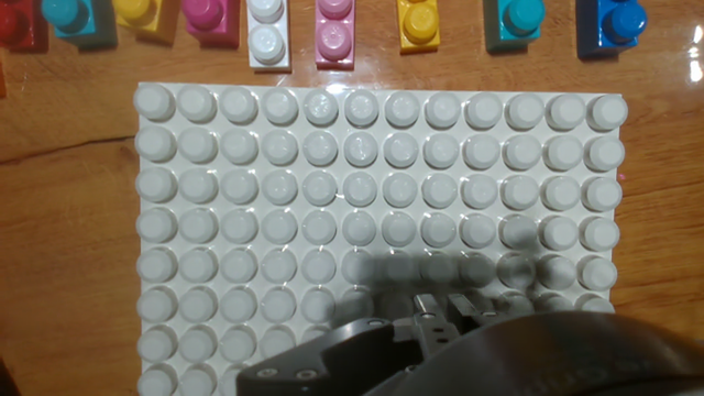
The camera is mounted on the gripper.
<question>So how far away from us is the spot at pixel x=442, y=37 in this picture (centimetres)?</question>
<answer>41 centimetres.</answer>
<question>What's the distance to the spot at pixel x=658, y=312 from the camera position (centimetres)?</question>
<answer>43 centimetres.</answer>
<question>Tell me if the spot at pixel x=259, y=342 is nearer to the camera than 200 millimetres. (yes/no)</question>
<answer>No.</answer>
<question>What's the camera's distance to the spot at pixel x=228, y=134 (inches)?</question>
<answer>15 inches.</answer>
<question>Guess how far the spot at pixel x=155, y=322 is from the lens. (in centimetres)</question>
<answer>39 centimetres.</answer>
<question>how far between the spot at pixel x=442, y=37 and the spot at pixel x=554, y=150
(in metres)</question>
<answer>0.13 metres.</answer>
